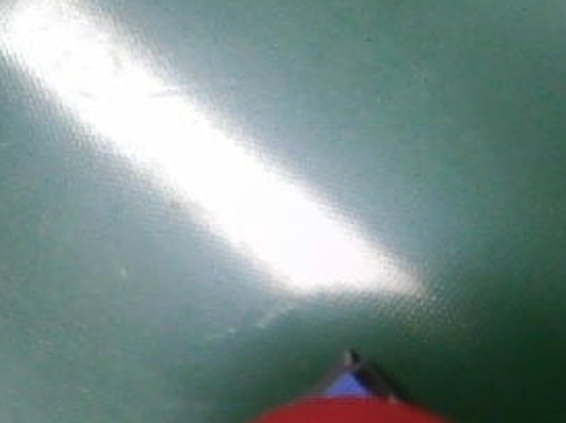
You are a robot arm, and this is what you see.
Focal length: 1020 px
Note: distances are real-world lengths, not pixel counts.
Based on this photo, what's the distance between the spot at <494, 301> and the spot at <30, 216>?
approx. 7.8 centimeters
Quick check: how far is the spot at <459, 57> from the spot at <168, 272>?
approx. 6.0 centimeters
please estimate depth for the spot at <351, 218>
approx. 16.8 centimeters
